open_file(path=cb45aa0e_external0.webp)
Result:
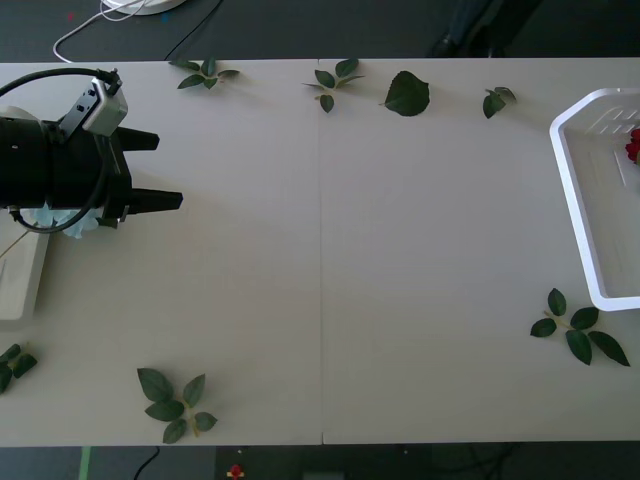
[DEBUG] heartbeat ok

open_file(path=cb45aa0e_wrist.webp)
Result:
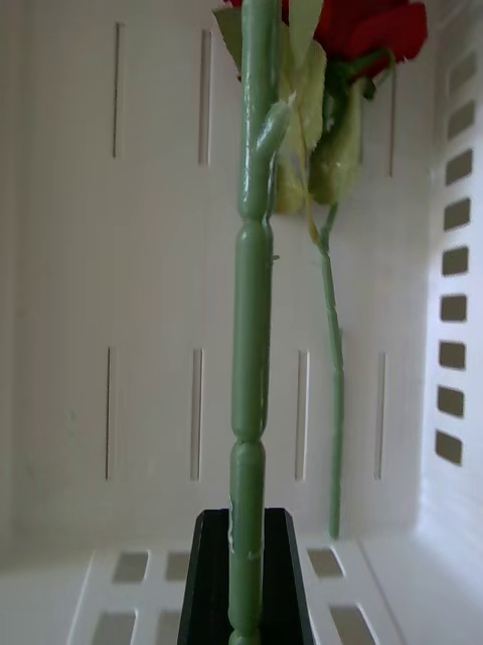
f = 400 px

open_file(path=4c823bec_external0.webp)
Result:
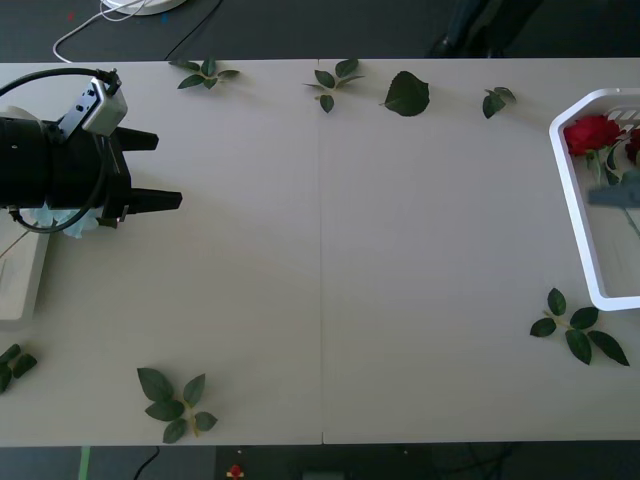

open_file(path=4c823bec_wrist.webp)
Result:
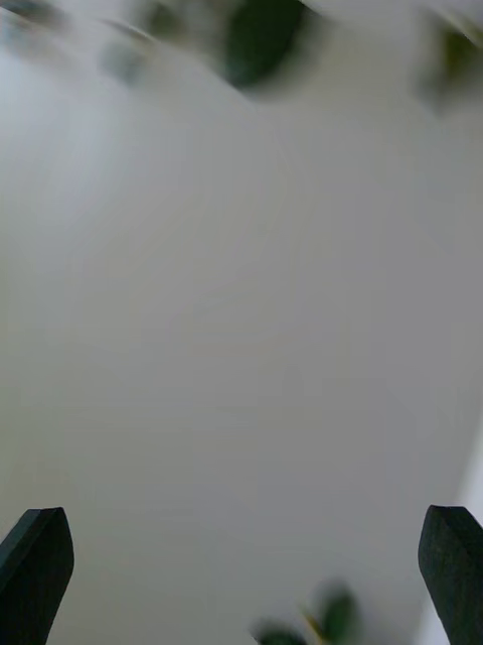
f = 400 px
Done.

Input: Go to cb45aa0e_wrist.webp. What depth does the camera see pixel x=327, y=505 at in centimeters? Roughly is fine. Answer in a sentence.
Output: The distance between the lens and pixel x=327, y=505 is 23 centimeters.
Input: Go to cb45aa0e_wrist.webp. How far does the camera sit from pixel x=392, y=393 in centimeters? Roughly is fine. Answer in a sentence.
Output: The range from the camera to pixel x=392, y=393 is 23 centimeters.
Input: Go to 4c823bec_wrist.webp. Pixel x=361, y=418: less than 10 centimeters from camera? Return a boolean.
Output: False
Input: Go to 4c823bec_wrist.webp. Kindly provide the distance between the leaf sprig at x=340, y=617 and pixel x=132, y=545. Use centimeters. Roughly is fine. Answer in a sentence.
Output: The estimated distance from pixel x=132, y=545 to the leaf sprig at x=340, y=617 is 18 centimeters.
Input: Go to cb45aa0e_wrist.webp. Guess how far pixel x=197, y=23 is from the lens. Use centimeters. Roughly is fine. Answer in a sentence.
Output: The z-distance from the camera to pixel x=197, y=23 is 22 centimeters.
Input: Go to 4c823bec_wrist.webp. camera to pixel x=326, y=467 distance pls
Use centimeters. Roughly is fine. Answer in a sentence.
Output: Pixel x=326, y=467 sits 29 centimeters from the camera.
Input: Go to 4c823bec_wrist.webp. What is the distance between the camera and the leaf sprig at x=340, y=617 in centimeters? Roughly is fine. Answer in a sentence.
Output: Relative to the camera, the leaf sprig at x=340, y=617 sits at a depth of 27 centimeters.
